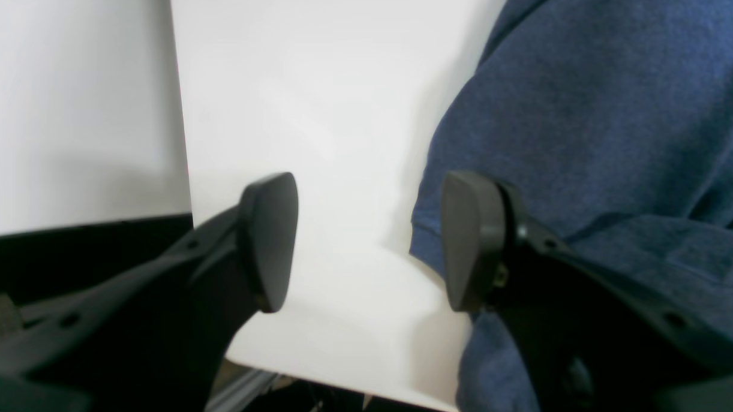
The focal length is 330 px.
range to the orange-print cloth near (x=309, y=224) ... Not in view
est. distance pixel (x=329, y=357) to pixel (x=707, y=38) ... 0.327m
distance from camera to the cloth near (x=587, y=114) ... 0.183m
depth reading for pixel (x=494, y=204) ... 0.080m
